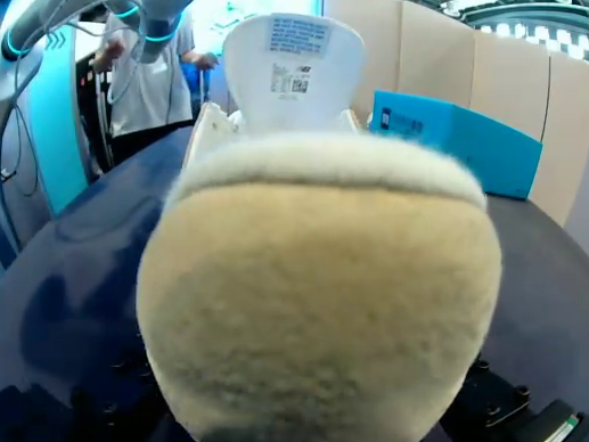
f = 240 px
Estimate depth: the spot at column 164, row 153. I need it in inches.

Its depth is about 19 inches.

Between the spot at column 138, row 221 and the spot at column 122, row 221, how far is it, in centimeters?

approx 3 centimeters

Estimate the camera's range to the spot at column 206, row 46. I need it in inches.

Roughly 52 inches.

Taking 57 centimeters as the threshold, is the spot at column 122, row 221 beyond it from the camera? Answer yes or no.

No

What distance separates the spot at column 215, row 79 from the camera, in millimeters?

I'd estimate 1711 millimeters.

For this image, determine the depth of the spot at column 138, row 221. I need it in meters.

Estimated at 0.24 meters.

